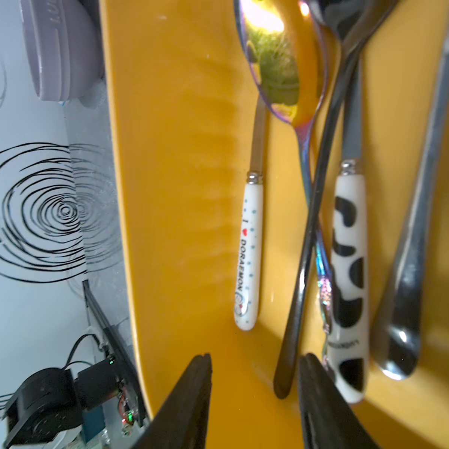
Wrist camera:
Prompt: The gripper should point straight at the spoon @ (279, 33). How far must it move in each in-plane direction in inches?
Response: 0 inches right, then 4 inches up.

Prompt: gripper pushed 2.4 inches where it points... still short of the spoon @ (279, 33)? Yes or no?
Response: No.

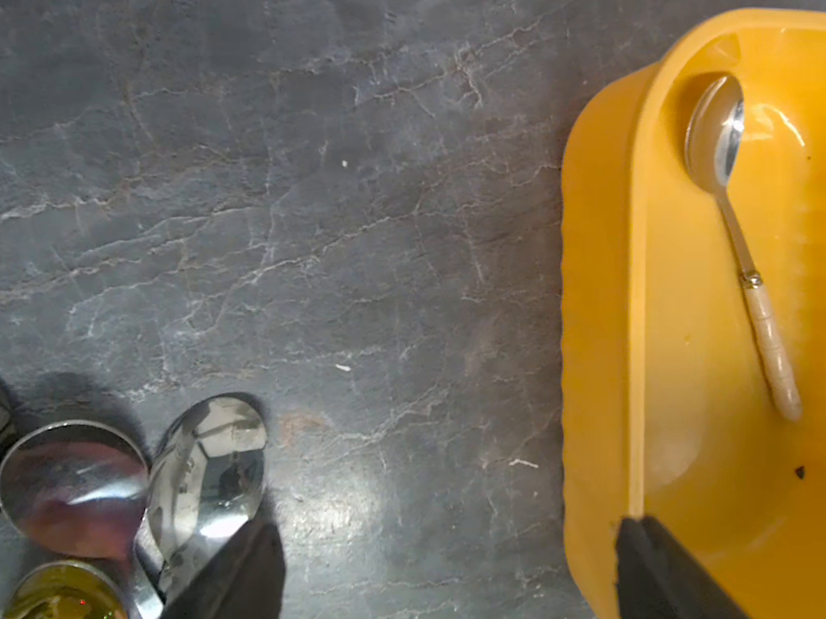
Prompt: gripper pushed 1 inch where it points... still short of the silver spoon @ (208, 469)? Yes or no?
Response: Yes.

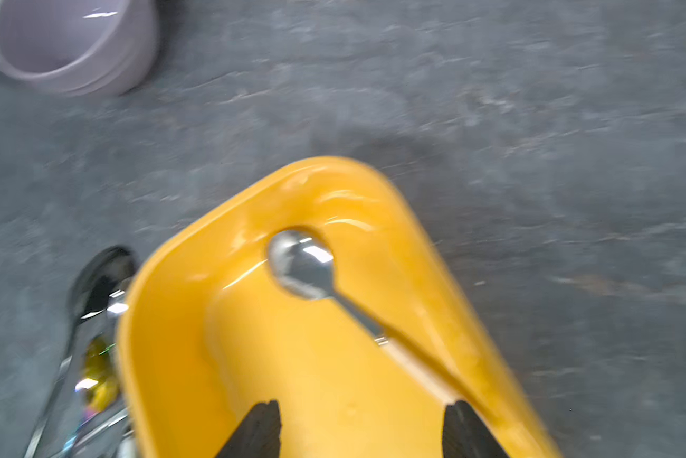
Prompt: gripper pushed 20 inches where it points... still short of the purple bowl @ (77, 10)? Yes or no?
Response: No.

